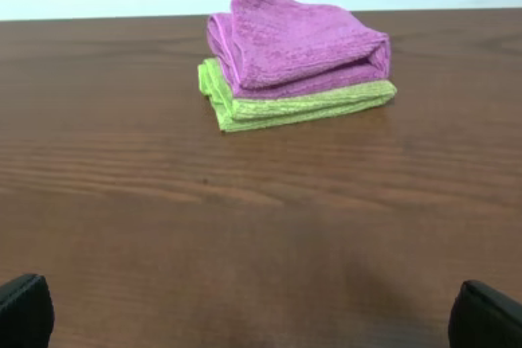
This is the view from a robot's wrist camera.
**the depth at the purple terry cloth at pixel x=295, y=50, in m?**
Roughly 0.368 meters from the viewpoint.

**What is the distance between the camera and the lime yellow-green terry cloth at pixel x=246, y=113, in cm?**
The camera is 37.0 centimeters from the lime yellow-green terry cloth at pixel x=246, y=113.

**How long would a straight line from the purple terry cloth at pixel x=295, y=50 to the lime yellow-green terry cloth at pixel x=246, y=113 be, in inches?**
Close to 2.7 inches.

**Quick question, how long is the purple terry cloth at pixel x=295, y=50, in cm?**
Around 15.9 centimeters, longest side.

